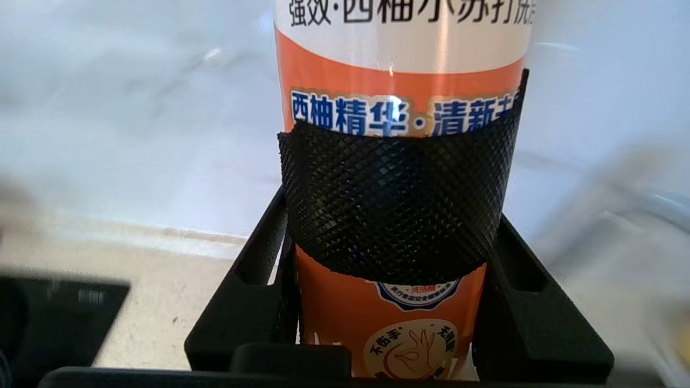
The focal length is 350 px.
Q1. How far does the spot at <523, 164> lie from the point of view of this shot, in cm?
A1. I'd say 40.3 centimetres.

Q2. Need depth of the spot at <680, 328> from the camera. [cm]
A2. Looks like 55.0 centimetres.

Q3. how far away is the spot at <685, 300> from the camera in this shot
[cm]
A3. About 58.8 centimetres from the camera.

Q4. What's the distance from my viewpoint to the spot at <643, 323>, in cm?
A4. 56.2 centimetres, roughly.

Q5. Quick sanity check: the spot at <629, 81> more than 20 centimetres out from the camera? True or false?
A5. true

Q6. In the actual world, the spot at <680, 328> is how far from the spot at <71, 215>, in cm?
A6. The distance is about 93.5 centimetres.

